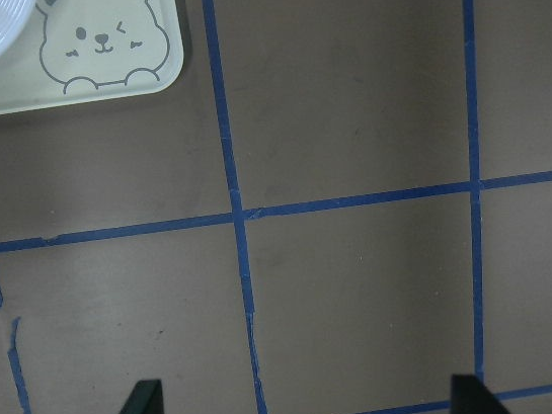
Tell me which of the spot at pixel <499, 378> and the spot at pixel <129, 40> is more distant from the lens.
(A) the spot at pixel <129, 40>
(B) the spot at pixel <499, 378>

(B)

is the camera less than 42 inches away from the spot at pixel <76, 128>
(A) No
(B) Yes

(B)

The spot at pixel <166, 121> is how far from the camera?
(A) 12.3 inches
(B) 17.4 inches

(B)

Report the depth value at the spot at pixel <267, 84>.
(A) 8.7 inches
(B) 34.6 inches
(C) 4.4 inches
(D) 17.4 inches

(D)

What's the z-distance of the spot at pixel <432, 203> from the camera?
(A) 18.6 inches
(B) 67.6 inches
(C) 35.5 inches

(A)

Depth of the spot at pixel <346, 216> from the viewer?
(A) 13.2 inches
(B) 25.9 inches
(C) 18.5 inches
(D) 9.4 inches

(C)

